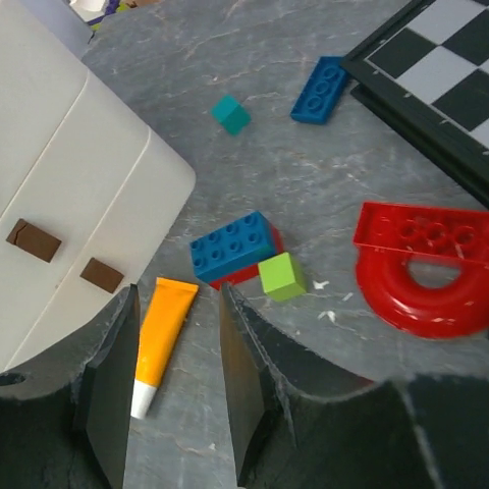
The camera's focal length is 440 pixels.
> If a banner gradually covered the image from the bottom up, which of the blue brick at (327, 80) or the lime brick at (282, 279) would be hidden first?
the lime brick
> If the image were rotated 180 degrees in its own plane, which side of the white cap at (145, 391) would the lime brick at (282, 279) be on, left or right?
left
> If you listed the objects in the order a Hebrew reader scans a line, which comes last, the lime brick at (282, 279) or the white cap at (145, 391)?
the white cap
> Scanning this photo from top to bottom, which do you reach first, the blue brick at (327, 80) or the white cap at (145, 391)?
the blue brick
